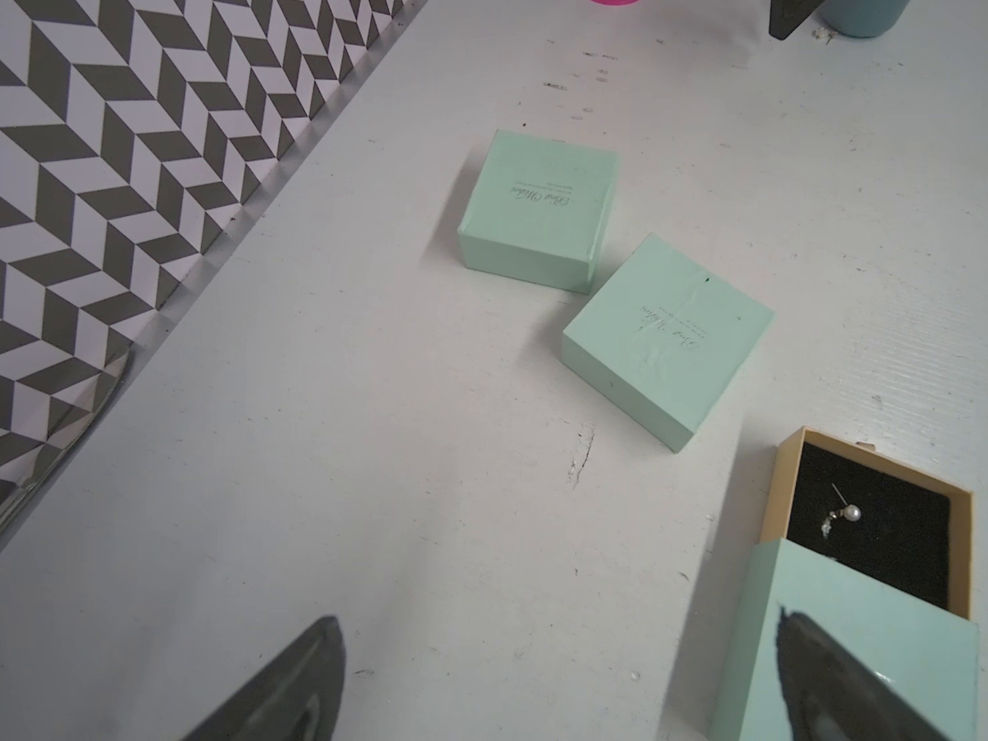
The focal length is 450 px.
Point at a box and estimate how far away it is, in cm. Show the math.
Position in the image: (530, 233)
Edge pixels: (521, 278), (551, 141)
Apparent size = sqrt((551 - 521)**2 + (278 - 141)**2) = 140 px
Real size ~ 9.2 cm
Distance from the camera = focal length * real size / apparent size = 450 * 9.2 / 140 = 29.6 cm
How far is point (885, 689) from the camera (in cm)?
6.8
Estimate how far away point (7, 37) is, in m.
0.220
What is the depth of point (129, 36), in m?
0.264
